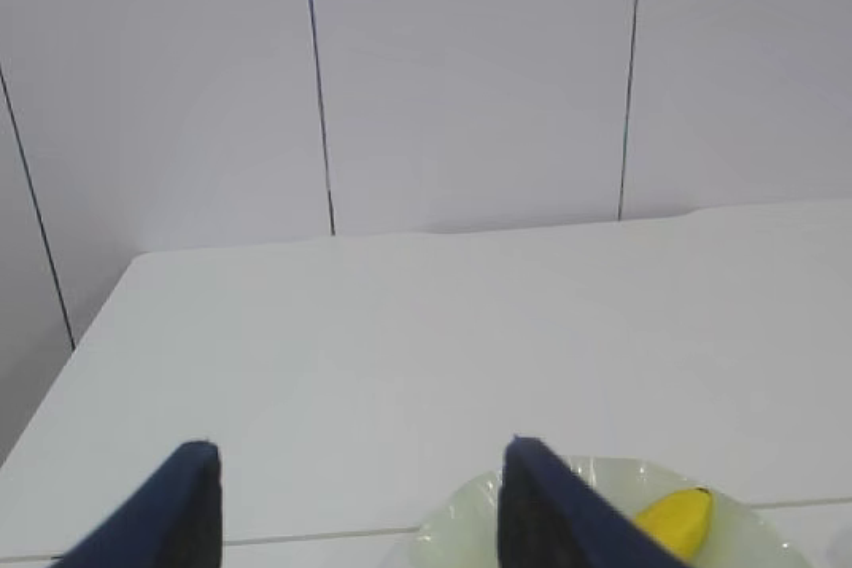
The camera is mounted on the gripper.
To center on the plate near (447, 546), the arm must translate right.
In the eye-in-hand camera, the up/down gap between the gripper's aim and the plate near (447, 546) is 24.7 centimeters down.
In the pointing direction, the distance still to close between the jaws and the plate near (447, 546) is 29.6 centimeters.
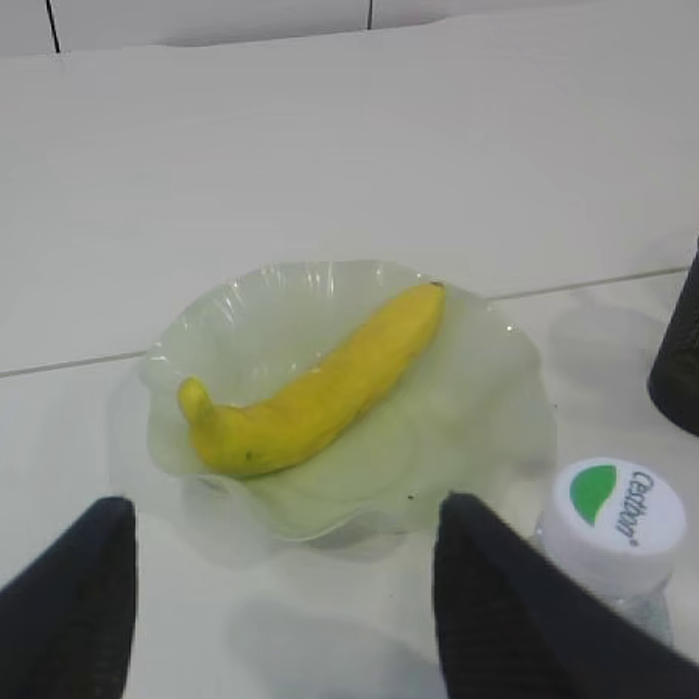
To center on the banana near (310, 391), the arm must translate right.
In the pointing direction, the distance still to close between the jaws and the banana near (310, 391) is 28.8 centimeters.
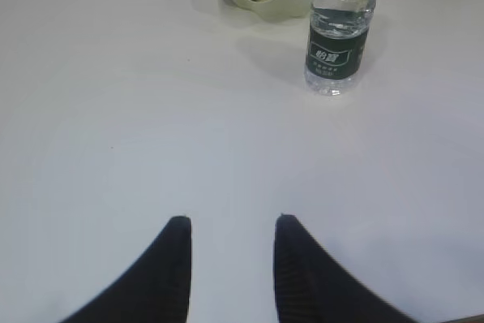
To center on the bottle near (340, 29), the arm must translate right.
In the pointing direction, the distance still to close between the jaws and the bottle near (340, 29) is 30.1 centimeters.
